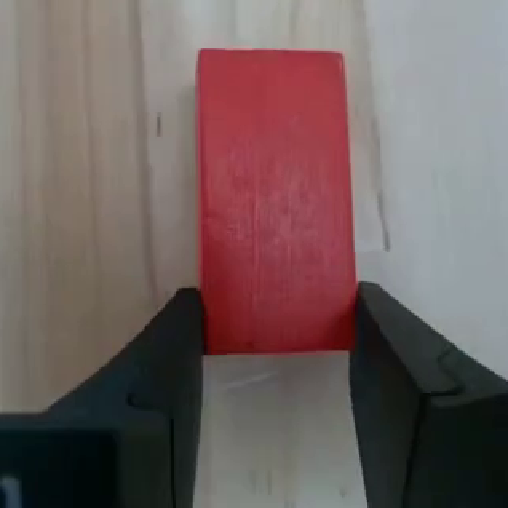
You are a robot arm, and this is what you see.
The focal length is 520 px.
Jaw opening for the red block? Answer in a sentence.
Answer: I'd say 1.2 in.
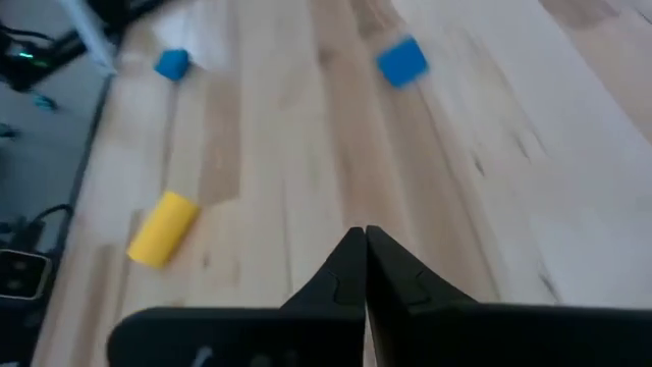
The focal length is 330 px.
Jaw opening for the blue bar block at (401,61)? Answer in a sentence.
Answer: I'd say 1.3 in.
